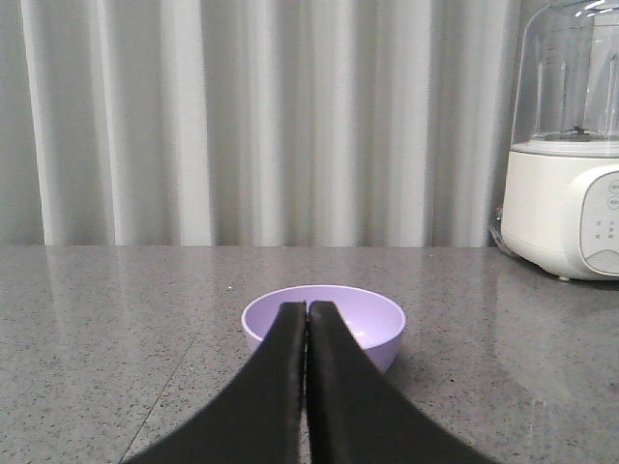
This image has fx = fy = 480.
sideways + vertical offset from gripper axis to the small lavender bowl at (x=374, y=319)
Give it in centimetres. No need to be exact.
You'd move 6 cm to the right and 17 cm down.

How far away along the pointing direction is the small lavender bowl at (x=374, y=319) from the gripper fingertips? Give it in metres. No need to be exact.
Around 0.27 m to go.

